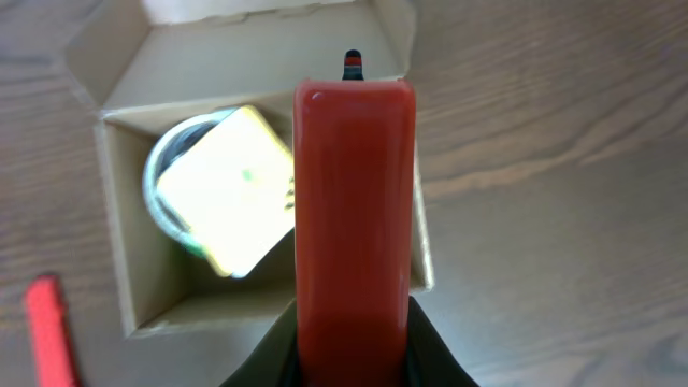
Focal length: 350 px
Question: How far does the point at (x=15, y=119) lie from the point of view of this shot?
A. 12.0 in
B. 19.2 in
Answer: A.

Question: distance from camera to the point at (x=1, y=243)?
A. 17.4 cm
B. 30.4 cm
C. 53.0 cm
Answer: B.

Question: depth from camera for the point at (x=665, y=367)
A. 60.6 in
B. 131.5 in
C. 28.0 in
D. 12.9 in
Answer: D.

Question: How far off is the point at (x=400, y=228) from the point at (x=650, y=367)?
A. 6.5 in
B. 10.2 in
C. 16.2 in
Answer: C.

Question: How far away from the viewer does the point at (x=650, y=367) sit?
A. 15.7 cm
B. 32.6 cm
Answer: B.

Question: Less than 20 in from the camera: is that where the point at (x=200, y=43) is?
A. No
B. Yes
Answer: B.

